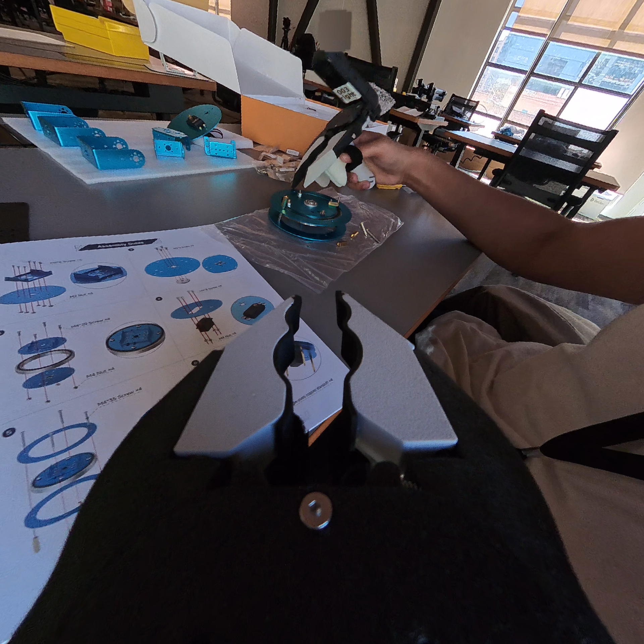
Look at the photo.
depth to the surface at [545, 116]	168 centimetres
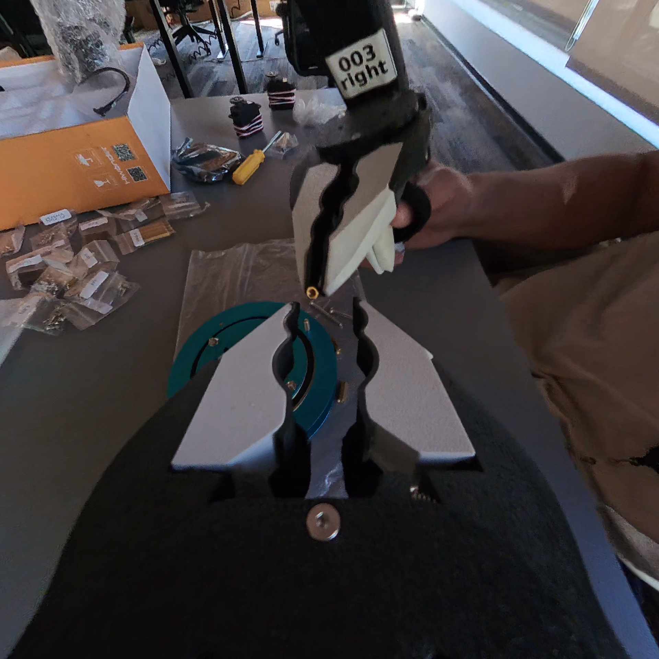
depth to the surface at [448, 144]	191 centimetres
